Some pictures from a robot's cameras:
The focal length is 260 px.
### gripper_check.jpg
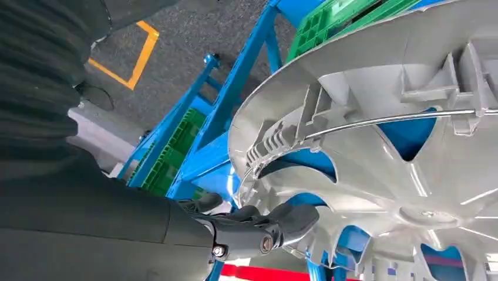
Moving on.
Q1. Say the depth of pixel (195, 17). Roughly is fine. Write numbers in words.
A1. Ninety-six centimetres.

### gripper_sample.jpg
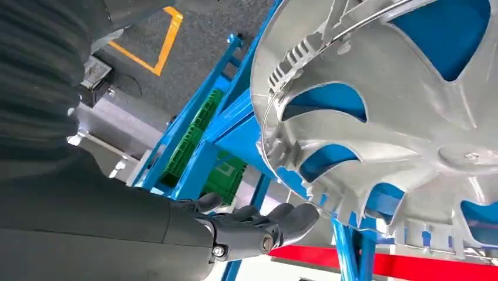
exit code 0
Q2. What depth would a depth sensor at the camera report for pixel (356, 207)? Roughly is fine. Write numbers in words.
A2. Thirty-one centimetres.

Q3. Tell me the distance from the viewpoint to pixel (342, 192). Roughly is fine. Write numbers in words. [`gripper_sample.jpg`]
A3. Thirty centimetres.

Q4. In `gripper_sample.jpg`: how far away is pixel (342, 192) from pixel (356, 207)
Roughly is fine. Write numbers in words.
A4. Three centimetres.

